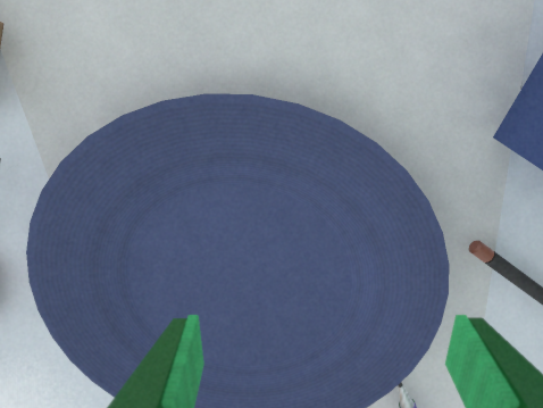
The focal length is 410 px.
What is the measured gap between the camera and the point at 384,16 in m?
0.15

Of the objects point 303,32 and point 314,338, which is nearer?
point 303,32

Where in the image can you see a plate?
[243,252]

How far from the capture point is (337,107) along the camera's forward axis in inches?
6.55

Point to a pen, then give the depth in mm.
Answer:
(519, 279), 191 mm

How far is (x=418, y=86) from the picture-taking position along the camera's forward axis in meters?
0.16

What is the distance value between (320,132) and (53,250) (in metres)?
0.13

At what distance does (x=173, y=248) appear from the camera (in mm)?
195

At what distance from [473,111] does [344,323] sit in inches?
4.66

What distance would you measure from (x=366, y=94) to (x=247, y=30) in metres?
0.05

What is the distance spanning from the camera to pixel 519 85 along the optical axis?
0.16 meters

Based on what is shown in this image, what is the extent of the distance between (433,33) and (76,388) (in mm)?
269

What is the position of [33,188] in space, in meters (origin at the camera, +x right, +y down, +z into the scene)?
(-0.110, -0.007, 0.189)

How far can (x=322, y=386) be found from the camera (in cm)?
22.3

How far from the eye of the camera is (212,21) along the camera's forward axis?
15.4cm

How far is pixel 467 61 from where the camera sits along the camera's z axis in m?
0.16

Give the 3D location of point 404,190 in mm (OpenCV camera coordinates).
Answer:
(54, -5, 164)

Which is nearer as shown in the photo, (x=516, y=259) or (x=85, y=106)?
(x=85, y=106)
